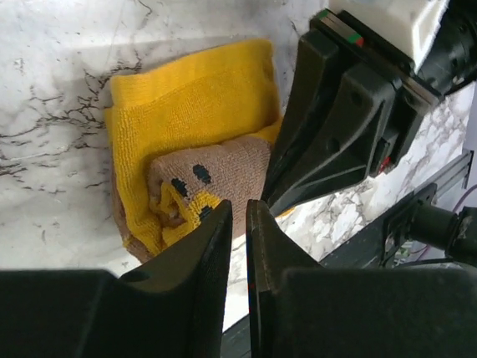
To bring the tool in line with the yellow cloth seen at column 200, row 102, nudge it left.
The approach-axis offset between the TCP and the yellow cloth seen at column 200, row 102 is eight centimetres.
